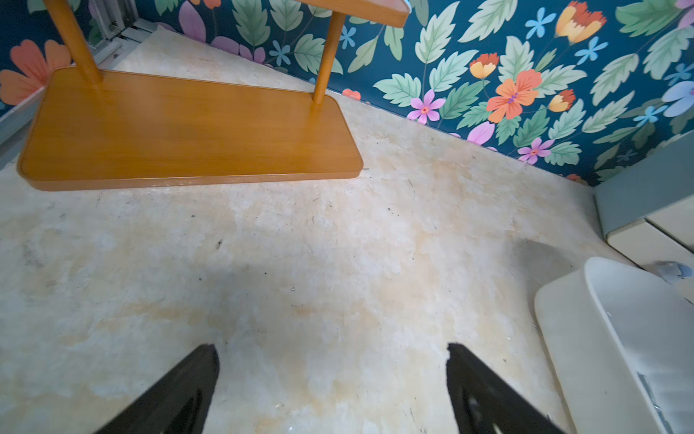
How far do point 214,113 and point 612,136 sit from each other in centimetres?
65.9

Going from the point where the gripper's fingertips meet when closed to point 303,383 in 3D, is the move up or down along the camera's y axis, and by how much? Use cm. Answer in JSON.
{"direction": "down", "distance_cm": 6.0}

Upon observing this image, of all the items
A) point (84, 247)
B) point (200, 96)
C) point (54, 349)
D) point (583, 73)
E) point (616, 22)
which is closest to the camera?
point (54, 349)

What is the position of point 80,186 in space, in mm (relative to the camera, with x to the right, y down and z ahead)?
(-205, -23, 192)

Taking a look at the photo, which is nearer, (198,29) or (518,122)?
(198,29)

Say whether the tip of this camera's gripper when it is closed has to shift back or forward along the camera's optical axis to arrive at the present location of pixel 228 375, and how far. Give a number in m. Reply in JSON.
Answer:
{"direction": "forward", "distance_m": 0.066}

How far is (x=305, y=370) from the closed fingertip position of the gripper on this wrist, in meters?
0.101

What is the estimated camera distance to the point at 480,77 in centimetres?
37.6

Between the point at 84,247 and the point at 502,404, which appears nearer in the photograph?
the point at 502,404

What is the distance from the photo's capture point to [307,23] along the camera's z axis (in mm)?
334

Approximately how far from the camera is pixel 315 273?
0.218 meters

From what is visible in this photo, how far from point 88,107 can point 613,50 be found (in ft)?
2.128

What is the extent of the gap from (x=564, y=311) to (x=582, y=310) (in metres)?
0.020

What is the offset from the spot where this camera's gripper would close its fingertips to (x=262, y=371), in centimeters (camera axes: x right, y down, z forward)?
(-5.3, 5.0, 7.3)

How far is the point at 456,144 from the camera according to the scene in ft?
1.413

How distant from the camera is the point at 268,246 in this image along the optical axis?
218mm

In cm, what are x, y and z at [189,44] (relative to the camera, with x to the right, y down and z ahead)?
(-20.9, -22.7, 34.0)

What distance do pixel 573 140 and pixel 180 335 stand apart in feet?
2.119

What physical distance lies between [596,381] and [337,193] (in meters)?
0.269

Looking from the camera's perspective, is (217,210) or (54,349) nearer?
(54,349)

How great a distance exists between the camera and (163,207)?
0.680 ft

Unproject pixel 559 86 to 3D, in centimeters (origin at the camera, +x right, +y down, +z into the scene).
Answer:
(35.0, -19.4, 38.1)

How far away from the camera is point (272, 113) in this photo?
297 mm

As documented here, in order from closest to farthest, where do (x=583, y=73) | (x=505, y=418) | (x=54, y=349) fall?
(x=505, y=418)
(x=54, y=349)
(x=583, y=73)

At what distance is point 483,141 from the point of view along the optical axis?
458 millimetres

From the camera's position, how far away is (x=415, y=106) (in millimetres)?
413

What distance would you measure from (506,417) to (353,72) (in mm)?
411
